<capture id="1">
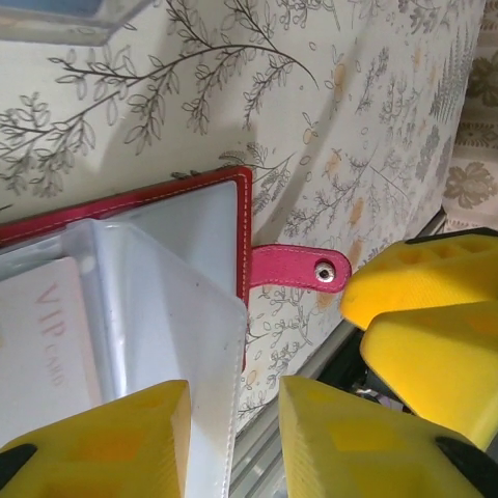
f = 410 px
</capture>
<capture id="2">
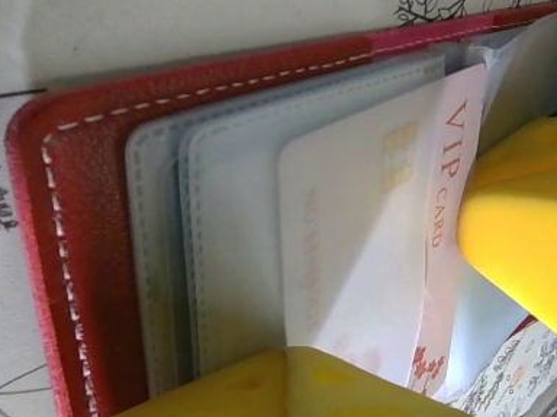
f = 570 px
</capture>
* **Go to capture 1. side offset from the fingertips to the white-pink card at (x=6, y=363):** Left 0.060 m.
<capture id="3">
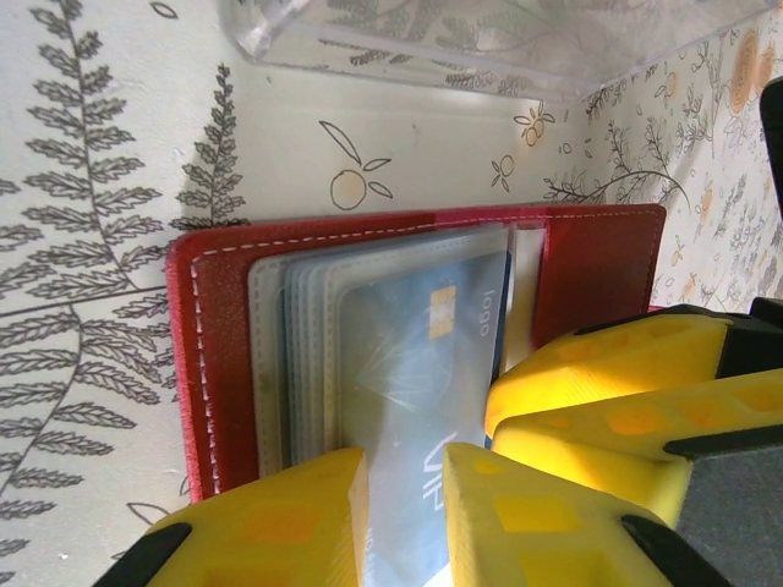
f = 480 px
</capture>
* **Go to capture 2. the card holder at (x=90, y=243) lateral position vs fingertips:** Left 0.024 m.
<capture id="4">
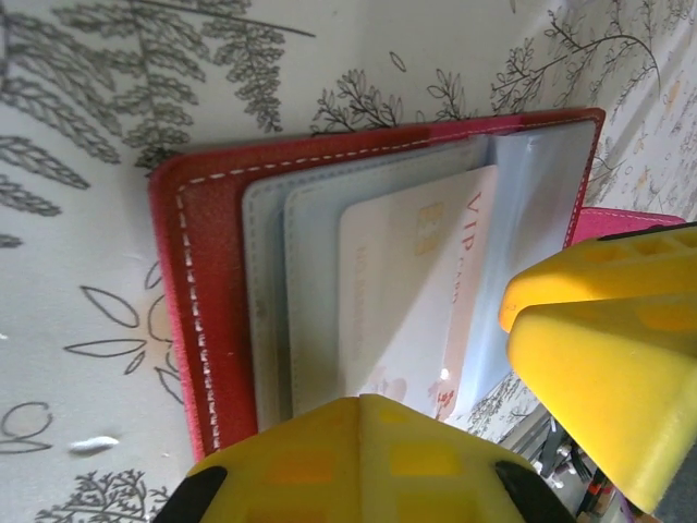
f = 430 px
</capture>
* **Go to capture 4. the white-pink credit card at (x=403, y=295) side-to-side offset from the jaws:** Right 0.011 m.
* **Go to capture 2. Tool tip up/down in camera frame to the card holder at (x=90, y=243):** Up.
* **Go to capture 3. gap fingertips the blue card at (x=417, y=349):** 0.024 m.
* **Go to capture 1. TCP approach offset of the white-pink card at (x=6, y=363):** 0.012 m.
